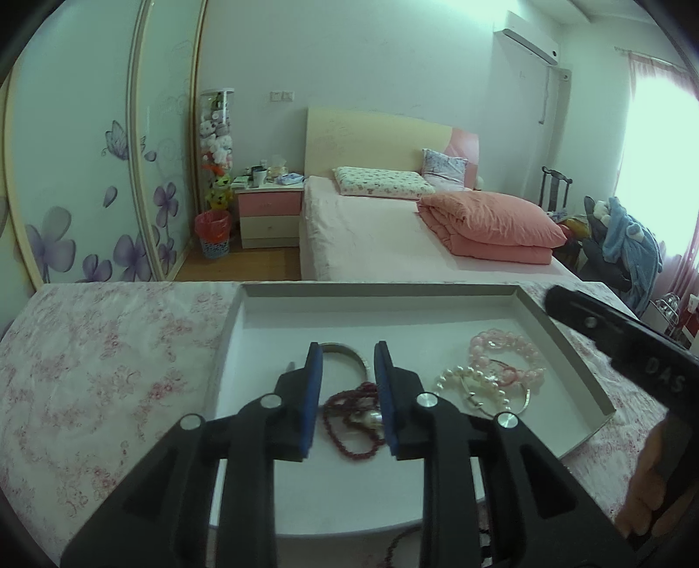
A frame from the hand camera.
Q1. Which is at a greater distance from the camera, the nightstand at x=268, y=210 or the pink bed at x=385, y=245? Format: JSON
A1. {"value": "nightstand"}

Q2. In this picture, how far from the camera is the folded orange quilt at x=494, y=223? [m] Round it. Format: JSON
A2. {"value_m": 1.0}

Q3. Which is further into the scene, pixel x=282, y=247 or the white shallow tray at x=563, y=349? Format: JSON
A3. {"value": "pixel x=282, y=247"}

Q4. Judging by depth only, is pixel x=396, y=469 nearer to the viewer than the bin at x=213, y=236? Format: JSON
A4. {"value": true}

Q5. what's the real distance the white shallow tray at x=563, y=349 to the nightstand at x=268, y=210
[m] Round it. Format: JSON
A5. {"value_m": 1.8}

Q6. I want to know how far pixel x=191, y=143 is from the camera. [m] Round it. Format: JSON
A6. {"value_m": 1.5}

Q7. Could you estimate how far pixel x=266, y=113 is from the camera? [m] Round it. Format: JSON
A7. {"value_m": 1.6}

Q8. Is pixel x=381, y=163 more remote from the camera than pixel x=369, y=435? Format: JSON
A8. {"value": true}

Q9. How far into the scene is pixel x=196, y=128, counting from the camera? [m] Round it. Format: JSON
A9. {"value_m": 1.5}

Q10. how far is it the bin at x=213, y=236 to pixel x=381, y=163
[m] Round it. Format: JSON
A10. {"value_m": 1.4}

